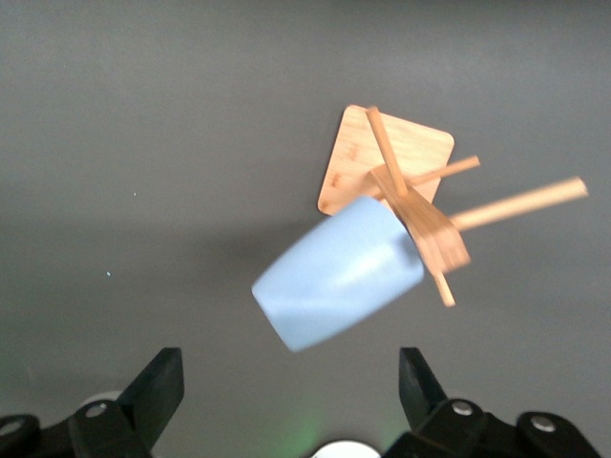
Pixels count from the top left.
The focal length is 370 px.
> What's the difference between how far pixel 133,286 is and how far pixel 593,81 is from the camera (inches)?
4.9 in
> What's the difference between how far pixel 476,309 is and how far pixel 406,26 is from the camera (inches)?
4.0 in
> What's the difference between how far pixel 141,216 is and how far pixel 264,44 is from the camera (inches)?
3.0 in
